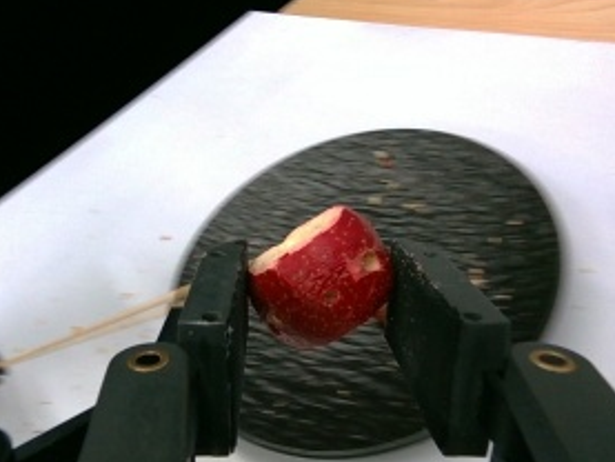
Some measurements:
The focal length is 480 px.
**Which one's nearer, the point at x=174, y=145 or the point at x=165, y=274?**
the point at x=165, y=274

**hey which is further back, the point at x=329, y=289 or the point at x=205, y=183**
the point at x=205, y=183

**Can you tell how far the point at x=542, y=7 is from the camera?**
411 mm

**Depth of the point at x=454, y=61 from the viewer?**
383 mm

